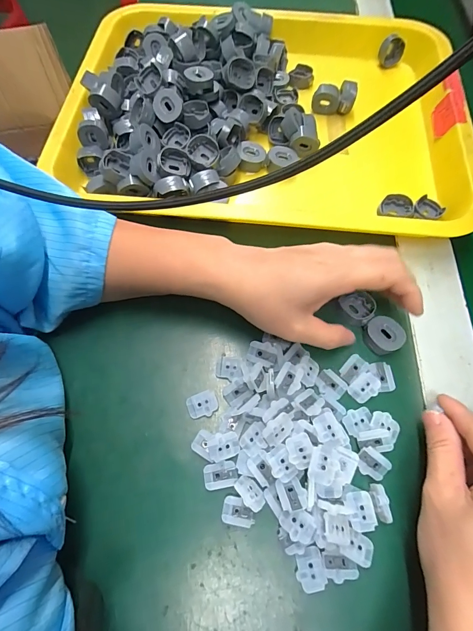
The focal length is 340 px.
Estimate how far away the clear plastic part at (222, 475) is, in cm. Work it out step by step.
Endpoints: (203, 478), (237, 471)
True span ≈ 2.3 cm
Apparent span = √((237 - 203)² + (478 - 471)²) = 35 px
Depth = focal length · true span / apparent span = 340 · 2.3 / 35 = 22.3 cm
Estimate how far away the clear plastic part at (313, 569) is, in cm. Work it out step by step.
Endpoints: (305, 547), (318, 592)
True span ≈ 2.7 cm
Apparent span = √((318 - 305)² + (592 - 547)²) = 47 px
Depth = focal length · true span / apparent span = 340 · 2.7 / 47 = 19.5 cm
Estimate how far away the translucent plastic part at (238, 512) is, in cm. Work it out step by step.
Endpoints: (221, 513), (253, 513)
True span ≈ 2.0 cm
Apparent span = 253 - 221 = 32 px
Depth = focal length · true span / apparent span = 340 · 2.0 / 32 = 21.2 cm
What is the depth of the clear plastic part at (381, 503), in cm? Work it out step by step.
Endpoints: (375, 483), (388, 524)
True span ≈ 2.7 cm
Apparent span = √((388 - 375)² + (524 - 483)²) = 43 px
Depth = focal length · true span / apparent span = 340 · 2.7 / 43 = 21.3 cm
